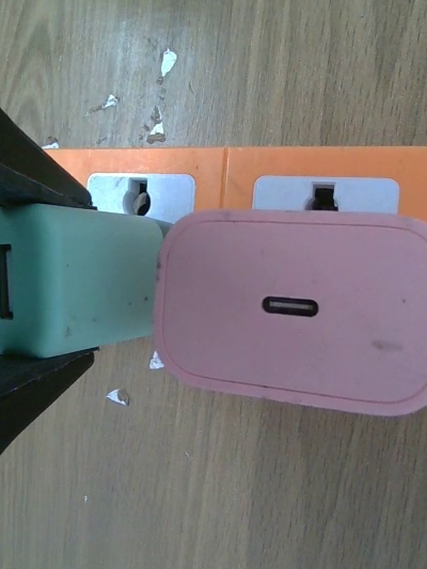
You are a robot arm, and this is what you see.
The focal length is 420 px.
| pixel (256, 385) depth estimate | 63 mm |
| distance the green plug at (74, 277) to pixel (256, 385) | 36 mm |
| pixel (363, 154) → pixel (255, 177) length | 25 mm |
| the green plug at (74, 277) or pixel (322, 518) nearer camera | the green plug at (74, 277) |
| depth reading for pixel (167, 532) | 148 mm |
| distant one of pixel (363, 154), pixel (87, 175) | pixel (87, 175) |
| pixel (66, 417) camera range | 161 mm |
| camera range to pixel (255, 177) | 103 mm |
